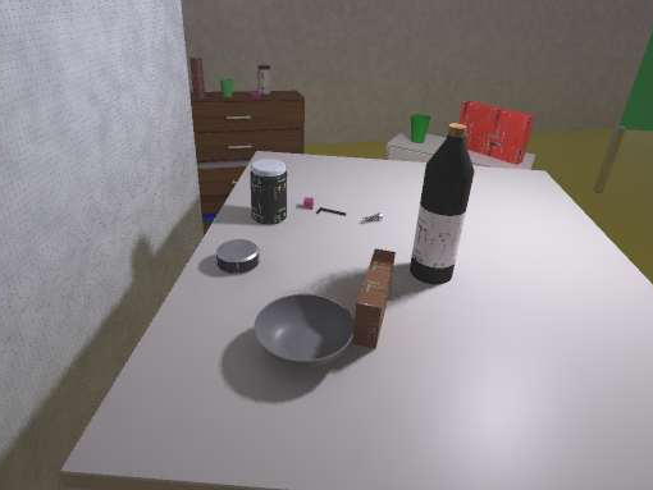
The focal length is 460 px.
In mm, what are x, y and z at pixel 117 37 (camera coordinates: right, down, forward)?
(-459, -455, 991)

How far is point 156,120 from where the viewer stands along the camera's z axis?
1230mm

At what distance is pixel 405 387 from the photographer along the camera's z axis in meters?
0.686

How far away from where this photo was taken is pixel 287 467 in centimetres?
57.2

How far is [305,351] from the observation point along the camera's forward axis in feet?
2.412

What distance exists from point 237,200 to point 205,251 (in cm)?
25.6

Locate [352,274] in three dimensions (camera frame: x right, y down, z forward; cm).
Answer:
(5.4, 6.0, 93.0)

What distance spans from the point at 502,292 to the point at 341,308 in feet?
1.147

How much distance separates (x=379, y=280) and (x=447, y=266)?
196mm

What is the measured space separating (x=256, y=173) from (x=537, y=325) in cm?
65.3

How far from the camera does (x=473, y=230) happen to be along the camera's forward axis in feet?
3.645

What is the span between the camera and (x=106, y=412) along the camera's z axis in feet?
2.065

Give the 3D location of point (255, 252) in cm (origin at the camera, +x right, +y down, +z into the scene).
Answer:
(-14.2, 1.5, 92.1)

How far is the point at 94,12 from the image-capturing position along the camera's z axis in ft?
2.942

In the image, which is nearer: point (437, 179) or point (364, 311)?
point (364, 311)

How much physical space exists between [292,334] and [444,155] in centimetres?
40.7

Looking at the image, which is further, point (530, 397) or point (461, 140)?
point (461, 140)

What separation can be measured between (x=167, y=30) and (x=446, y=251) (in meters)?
0.975

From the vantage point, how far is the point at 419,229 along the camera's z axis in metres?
0.882

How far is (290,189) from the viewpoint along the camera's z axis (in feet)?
4.164

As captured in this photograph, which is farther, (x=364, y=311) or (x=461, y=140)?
(x=461, y=140)
